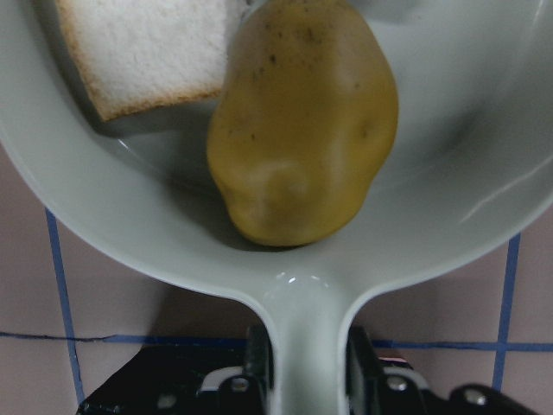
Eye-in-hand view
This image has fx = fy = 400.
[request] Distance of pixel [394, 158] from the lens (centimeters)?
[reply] 18.1 centimeters.
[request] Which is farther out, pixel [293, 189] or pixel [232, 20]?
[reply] Pixel [232, 20].
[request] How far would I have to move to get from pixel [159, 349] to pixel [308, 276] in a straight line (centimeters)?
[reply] 35.9 centimeters.
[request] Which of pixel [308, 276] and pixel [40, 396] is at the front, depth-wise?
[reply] Pixel [308, 276].
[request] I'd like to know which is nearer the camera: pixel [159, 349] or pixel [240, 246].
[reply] Pixel [240, 246].
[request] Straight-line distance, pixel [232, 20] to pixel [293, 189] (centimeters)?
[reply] 7.8 centimeters.
